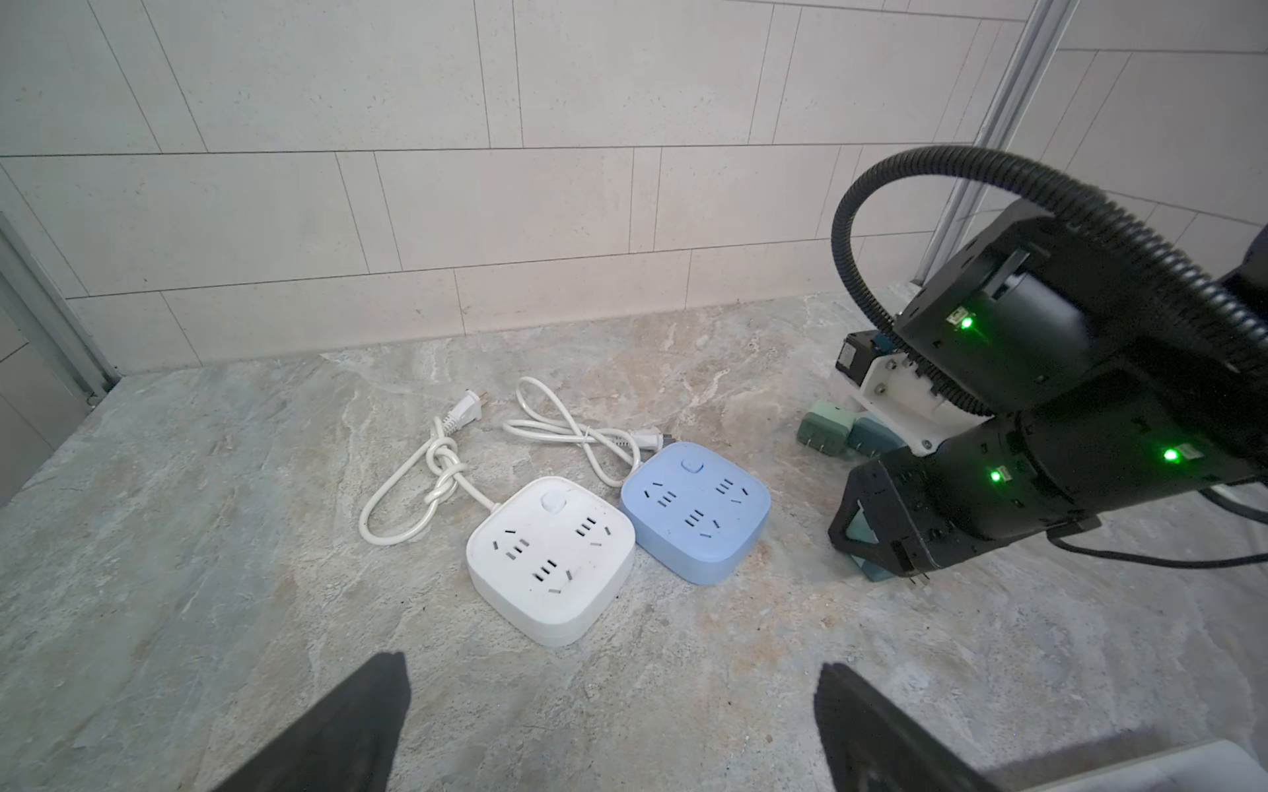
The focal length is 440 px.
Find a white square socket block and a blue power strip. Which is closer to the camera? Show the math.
White square socket block: at (552, 548), depth ≈ 29.9 cm
Blue power strip: at (697, 507), depth ≈ 33.1 cm
Compare the depths: 29.9 < 33.1
Closer: white square socket block
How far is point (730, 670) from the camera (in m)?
0.27
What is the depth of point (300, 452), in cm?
40.4
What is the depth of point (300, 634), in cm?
28.1
